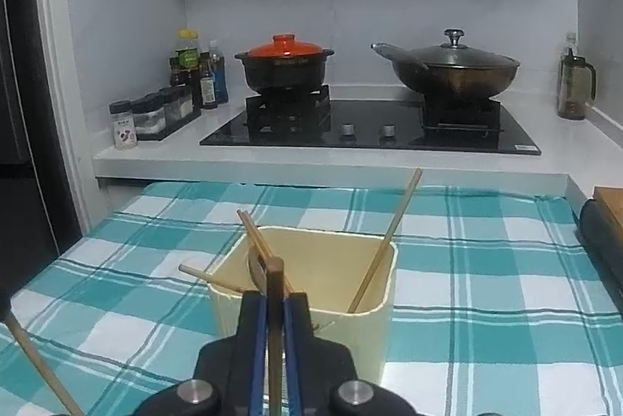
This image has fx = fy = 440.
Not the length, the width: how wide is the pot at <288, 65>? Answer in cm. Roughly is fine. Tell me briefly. That'd be about 20cm.
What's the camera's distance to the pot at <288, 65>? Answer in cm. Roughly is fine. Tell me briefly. Roughly 101cm from the viewpoint.
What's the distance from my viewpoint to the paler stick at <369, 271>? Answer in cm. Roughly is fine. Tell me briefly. 43cm, roughly.
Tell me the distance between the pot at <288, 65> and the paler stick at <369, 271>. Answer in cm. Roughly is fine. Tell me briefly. That's roughly 69cm.
